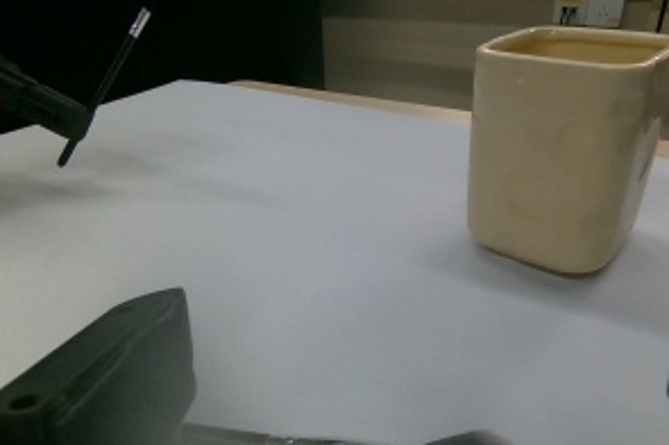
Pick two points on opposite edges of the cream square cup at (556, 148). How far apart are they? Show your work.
True size ≈ 9.0 cm
Endpoints: (469, 141), (652, 156)
Size in pixels = sqrt((652 - 469)^2 + (156 - 141)^2) = 184 px
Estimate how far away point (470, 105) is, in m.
1.590
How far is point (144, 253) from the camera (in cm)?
30.4
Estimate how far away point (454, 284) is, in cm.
26.3
